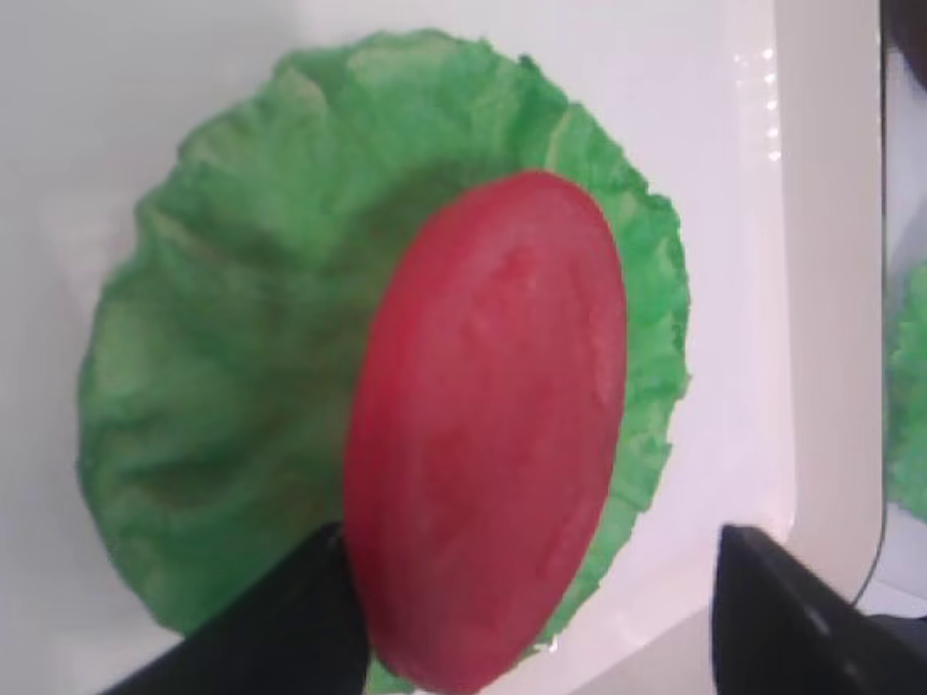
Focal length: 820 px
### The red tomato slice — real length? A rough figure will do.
around 8 centimetres

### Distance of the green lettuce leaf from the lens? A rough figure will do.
around 13 centimetres

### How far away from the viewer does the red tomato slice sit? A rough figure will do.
around 12 centimetres

